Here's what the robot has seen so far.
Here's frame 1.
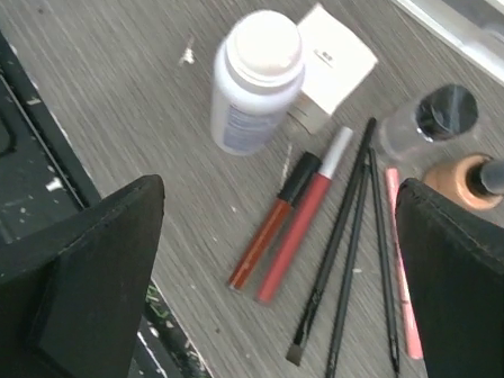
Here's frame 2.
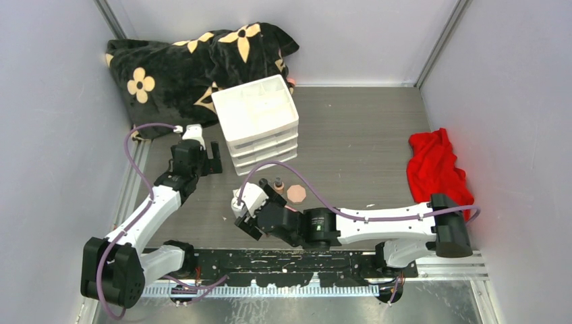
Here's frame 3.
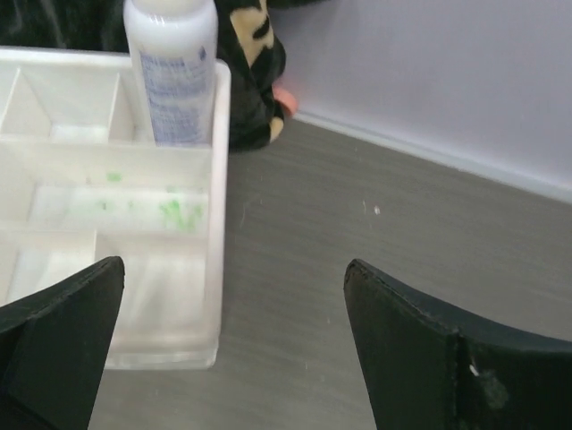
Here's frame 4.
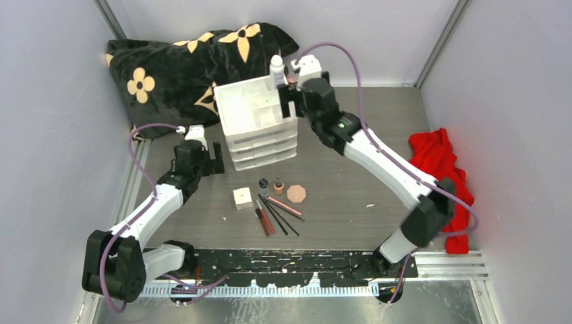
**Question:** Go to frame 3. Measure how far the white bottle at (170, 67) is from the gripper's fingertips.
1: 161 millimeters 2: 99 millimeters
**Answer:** 2

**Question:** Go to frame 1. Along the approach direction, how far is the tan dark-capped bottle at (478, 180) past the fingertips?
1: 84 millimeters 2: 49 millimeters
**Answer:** 1

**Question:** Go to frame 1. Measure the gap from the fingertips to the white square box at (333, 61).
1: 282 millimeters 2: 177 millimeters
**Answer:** 2

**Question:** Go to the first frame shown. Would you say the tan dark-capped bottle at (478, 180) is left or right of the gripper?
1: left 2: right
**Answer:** 2

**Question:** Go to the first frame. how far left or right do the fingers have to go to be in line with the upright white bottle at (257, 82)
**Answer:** left by 9 millimeters

